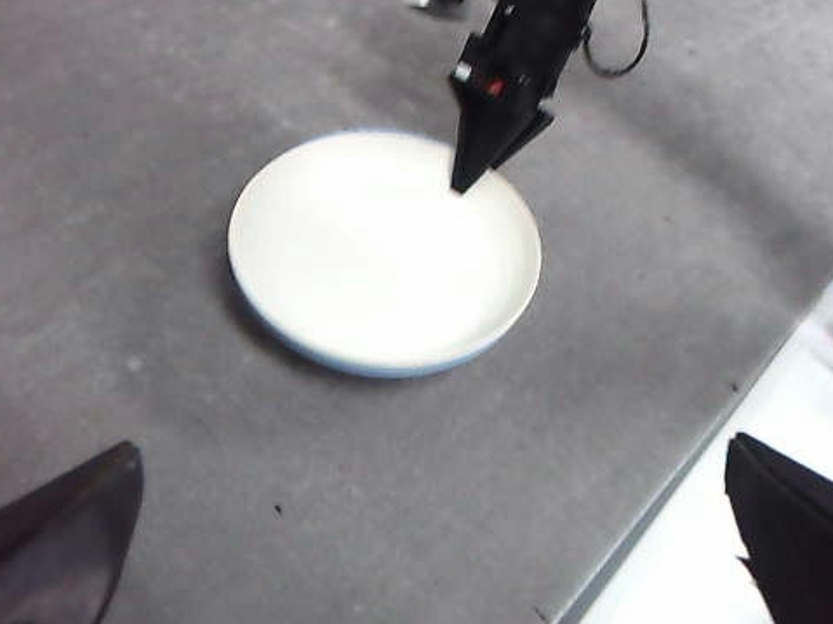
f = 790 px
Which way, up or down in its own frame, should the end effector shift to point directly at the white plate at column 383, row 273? Down.
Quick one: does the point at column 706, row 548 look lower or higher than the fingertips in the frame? Lower.
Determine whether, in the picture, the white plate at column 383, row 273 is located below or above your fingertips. Above.
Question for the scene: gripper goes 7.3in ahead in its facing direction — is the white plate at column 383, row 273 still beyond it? Yes.
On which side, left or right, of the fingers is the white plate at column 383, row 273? Left.
